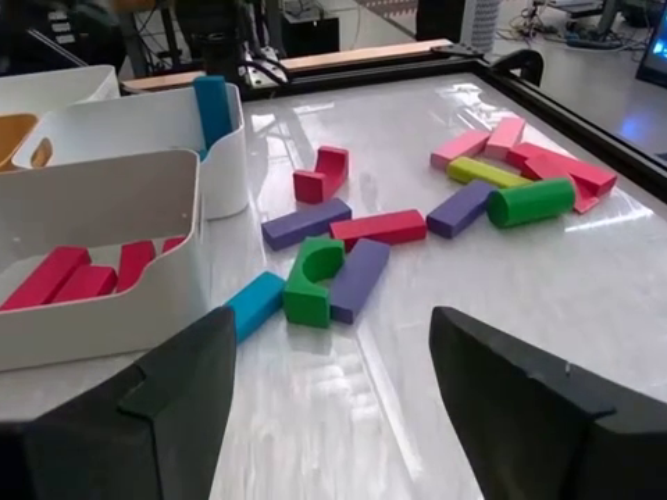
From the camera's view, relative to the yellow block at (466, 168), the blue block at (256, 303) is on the left.
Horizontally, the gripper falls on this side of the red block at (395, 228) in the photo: left
